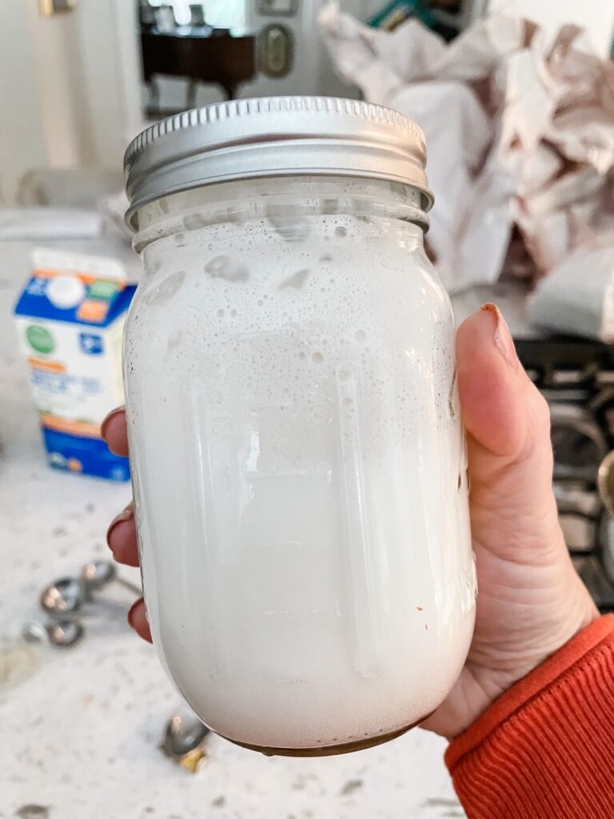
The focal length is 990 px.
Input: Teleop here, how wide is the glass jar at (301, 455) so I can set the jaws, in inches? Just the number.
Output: 3
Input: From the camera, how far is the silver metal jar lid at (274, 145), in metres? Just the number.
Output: 0.21
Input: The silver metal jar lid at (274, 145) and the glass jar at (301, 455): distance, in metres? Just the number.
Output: 0.07
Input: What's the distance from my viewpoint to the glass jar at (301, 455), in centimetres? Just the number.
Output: 21
